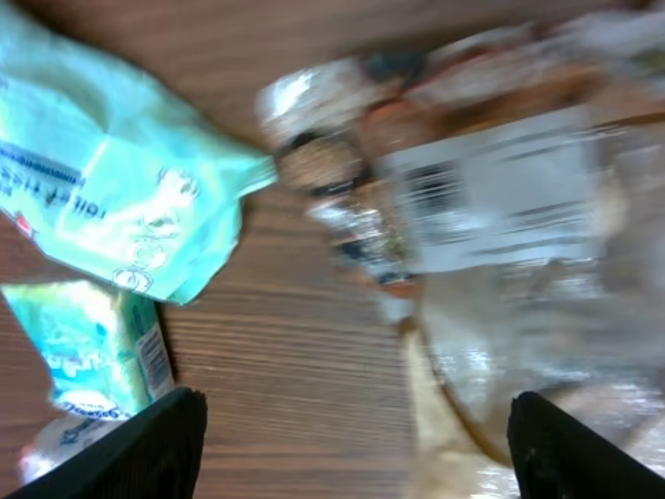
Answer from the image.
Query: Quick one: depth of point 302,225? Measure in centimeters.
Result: 17.1
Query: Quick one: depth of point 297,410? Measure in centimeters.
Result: 21.7
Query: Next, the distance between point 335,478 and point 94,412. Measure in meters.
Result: 0.120
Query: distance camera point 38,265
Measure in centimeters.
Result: 21.3
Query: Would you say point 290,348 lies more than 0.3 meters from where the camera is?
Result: no
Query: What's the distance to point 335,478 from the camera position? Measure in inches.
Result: 9.2
